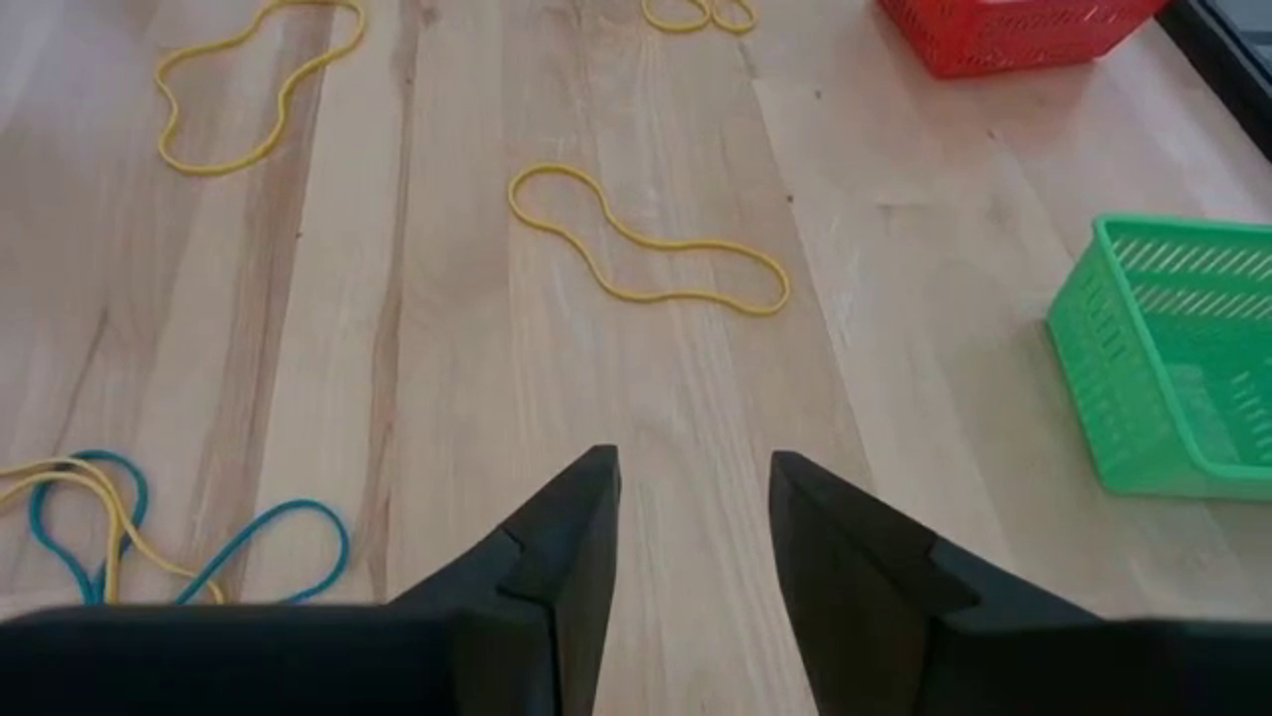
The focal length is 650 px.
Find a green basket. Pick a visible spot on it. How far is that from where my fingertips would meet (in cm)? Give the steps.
Where the fingertips would meet: pixel (702, 471), depth ≈ 10.9 cm
Green basket: pixel (1199, 339), depth ≈ 30.5 cm
Forward = object depth − fingertip depth = 30.5 − 10.9 = 19.6 cm
Right of the fingertips ≈ 25.7 cm
Down from the fingertips ≈ -2.9 cm
Straight-line distance = √(forward² + right² + down²) = √(19.6² + 25.7² + (-2.9)²) = 32.5 cm
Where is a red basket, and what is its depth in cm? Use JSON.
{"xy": [974, 36], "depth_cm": 35.7}
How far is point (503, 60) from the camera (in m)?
0.361
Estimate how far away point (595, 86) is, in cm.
35.7
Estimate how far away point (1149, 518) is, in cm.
26.1
